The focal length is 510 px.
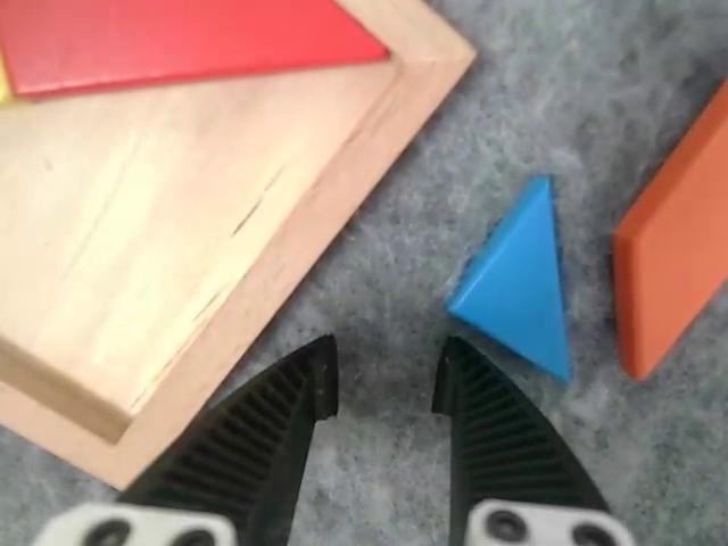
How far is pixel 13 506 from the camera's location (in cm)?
12.4

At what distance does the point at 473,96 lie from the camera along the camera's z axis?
0.106m

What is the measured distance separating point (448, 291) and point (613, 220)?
0.040 m

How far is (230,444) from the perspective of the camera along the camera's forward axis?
8.7 centimetres

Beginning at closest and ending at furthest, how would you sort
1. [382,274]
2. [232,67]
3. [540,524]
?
1. [540,524]
2. [232,67]
3. [382,274]

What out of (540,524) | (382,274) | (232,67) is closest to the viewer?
(540,524)

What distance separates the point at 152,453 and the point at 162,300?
3.4 centimetres

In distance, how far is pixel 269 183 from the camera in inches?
4.19

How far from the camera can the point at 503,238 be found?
0.107m

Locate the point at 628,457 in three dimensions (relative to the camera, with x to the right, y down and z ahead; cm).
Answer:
(6.6, 4.8, 13.5)

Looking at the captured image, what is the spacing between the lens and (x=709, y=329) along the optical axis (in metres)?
0.125

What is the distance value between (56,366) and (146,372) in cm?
1.9

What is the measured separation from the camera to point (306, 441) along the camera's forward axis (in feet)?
0.342

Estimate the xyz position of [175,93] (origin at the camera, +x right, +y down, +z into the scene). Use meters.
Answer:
(-0.039, -0.035, 0.101)

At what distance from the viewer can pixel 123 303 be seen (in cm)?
11.1

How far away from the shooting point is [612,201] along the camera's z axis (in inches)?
4.46

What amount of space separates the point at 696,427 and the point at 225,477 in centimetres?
11.9

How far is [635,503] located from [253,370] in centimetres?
10.8

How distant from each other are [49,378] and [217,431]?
51 mm

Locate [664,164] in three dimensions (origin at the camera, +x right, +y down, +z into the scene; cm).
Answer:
(6.3, -2.4, 11.2)

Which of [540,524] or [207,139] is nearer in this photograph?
[540,524]

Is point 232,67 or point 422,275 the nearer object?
point 232,67

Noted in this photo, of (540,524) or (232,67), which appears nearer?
(540,524)
